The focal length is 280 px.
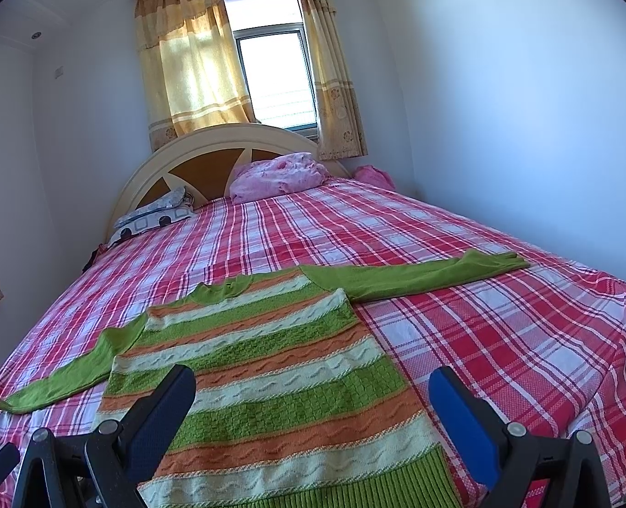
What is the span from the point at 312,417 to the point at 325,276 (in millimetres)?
297

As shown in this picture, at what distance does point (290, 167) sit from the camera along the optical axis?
1582 millimetres

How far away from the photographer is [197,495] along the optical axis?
0.550ft

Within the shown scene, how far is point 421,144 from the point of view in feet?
6.607

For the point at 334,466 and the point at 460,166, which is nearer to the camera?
the point at 334,466

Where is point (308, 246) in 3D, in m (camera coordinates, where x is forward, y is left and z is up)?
(0.700, 0.010, 0.018)

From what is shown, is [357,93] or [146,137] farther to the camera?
[357,93]

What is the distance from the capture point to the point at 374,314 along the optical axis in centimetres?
38.2

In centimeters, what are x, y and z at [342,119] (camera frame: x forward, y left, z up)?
(183.5, -20.9, 96.0)

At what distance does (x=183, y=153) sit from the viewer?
1.698m

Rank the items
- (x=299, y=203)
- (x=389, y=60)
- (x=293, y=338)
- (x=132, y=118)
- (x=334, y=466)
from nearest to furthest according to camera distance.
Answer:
1. (x=334, y=466)
2. (x=293, y=338)
3. (x=299, y=203)
4. (x=132, y=118)
5. (x=389, y=60)

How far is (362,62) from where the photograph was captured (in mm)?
1865

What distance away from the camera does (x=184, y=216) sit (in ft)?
5.064

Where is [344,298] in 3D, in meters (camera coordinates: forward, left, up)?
(0.392, -0.044, -0.062)

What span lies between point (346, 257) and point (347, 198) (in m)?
0.596

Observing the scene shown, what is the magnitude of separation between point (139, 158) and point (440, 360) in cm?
213.2

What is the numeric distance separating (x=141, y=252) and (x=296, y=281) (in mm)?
889

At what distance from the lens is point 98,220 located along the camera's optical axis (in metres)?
1.675

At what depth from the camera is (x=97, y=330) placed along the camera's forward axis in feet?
1.640

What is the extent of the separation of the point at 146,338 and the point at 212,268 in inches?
11.05

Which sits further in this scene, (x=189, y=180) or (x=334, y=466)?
(x=189, y=180)

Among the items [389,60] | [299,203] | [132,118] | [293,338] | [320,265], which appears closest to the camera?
[293,338]

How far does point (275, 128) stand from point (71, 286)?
1561 millimetres
